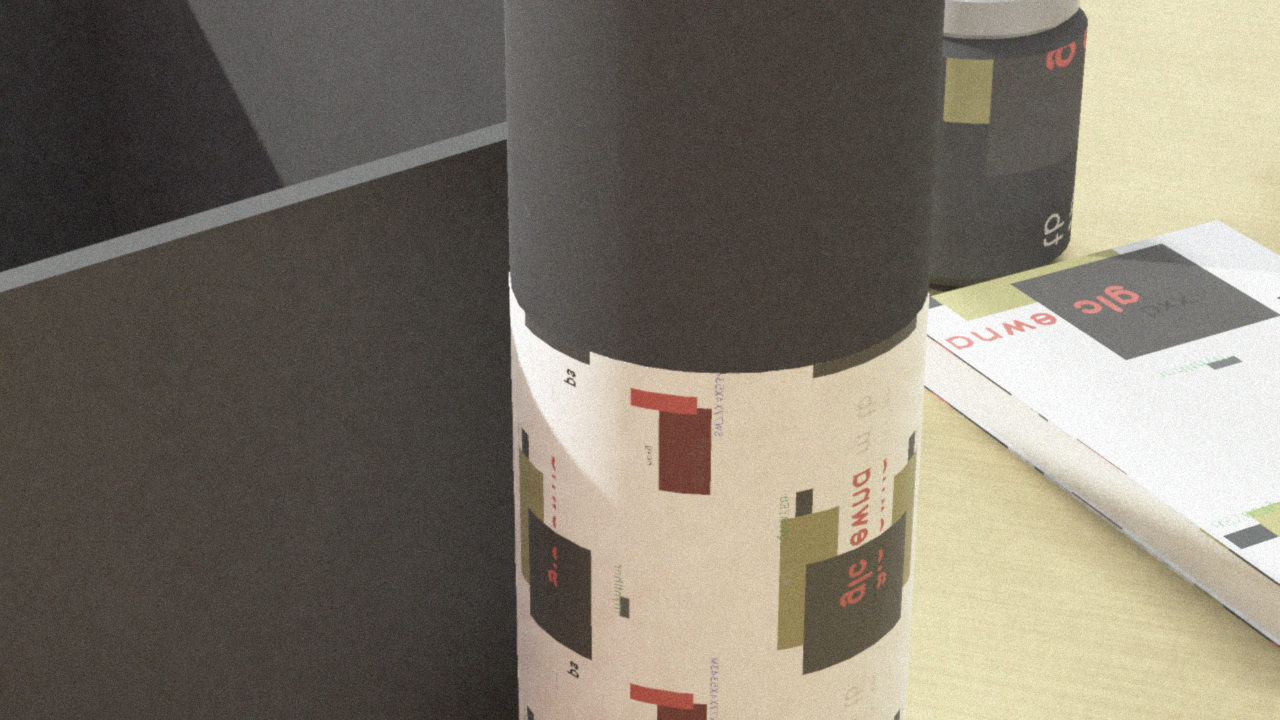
the spot at (690, 643) depth value (millimetres):
588
more distant of the spot at (973, 532) / the spot at (254, 581):
spot at (973, 532)
the spot at (99, 394) camera range (millimetres):
579
